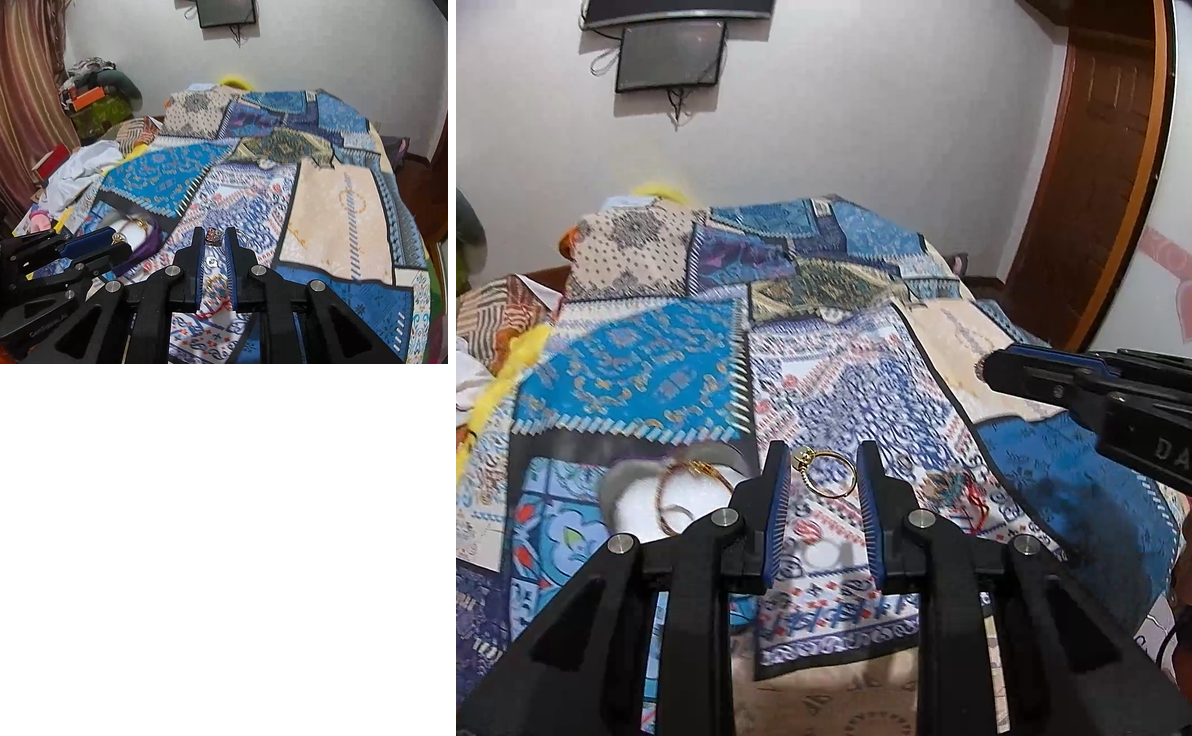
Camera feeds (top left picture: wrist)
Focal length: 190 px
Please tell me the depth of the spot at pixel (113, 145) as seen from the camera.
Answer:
92.2 cm
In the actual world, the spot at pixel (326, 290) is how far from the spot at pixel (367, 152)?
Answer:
54.5 cm
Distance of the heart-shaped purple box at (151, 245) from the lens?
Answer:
23.7 cm
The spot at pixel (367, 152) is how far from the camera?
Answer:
43.8 cm
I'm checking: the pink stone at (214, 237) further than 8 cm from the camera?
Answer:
yes
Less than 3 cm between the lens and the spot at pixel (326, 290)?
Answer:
no
